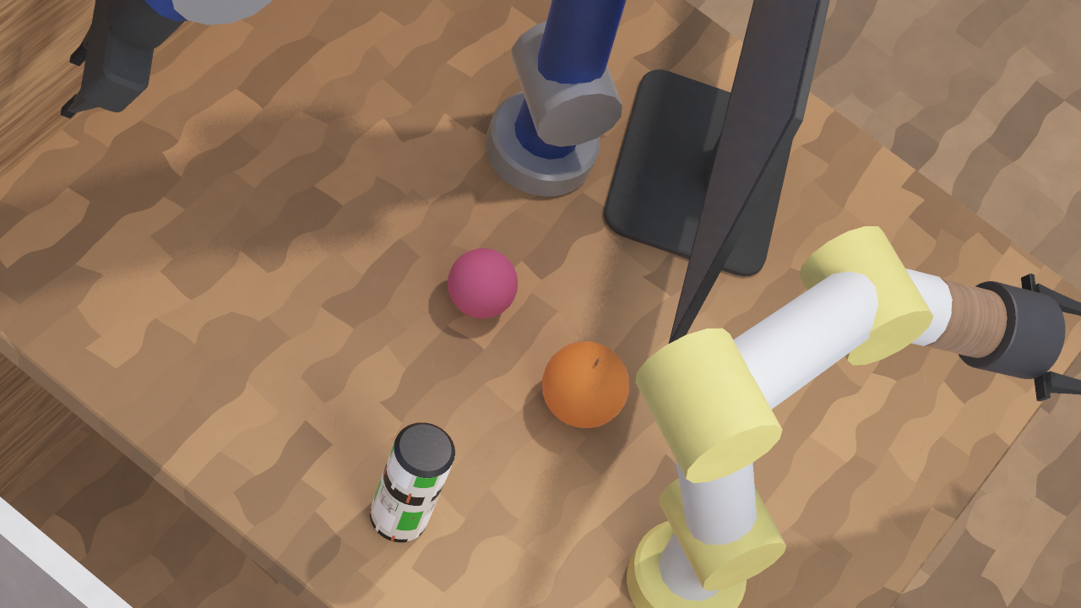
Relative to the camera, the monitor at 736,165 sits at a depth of 2.02 meters.
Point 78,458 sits 2.79 meters from the camera.
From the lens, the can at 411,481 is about 1.93 meters away.
